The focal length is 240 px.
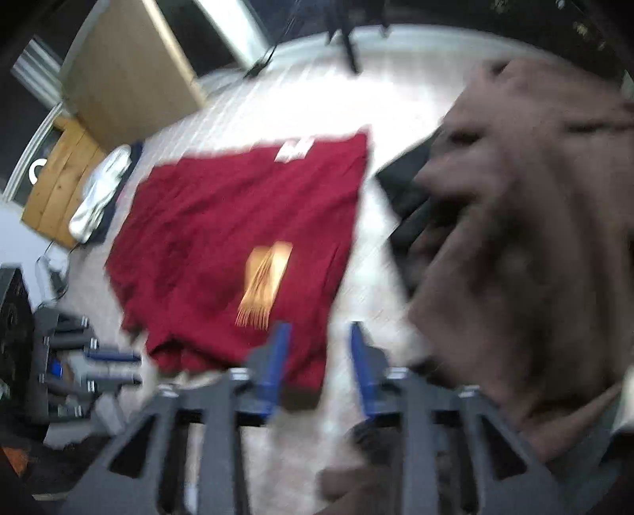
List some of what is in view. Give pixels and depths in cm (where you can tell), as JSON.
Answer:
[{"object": "wooden board", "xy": [60, 178]}, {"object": "black cloth", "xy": [408, 186], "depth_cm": 19.0}, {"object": "tan panel", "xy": [123, 75]}]

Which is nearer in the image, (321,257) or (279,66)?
(321,257)

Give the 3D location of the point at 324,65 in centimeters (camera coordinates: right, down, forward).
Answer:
(1.4, -35.1, 32.2)

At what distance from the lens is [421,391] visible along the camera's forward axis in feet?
0.21

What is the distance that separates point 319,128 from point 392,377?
278 millimetres

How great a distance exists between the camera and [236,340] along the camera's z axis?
196mm

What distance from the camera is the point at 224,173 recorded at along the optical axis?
279 mm

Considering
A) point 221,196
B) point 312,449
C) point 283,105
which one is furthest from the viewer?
point 283,105

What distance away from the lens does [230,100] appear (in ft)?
1.24

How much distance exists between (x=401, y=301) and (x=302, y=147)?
200 millimetres

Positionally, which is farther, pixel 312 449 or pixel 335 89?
pixel 335 89

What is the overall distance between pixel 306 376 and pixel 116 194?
551 millimetres

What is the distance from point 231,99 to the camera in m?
0.38

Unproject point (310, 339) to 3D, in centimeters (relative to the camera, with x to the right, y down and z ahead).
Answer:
(-0.5, 5.2, 16.8)

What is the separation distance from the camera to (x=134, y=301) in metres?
0.25

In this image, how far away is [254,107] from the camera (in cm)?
33.3

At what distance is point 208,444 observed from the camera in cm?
4.5

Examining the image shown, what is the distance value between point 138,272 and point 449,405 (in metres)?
0.36
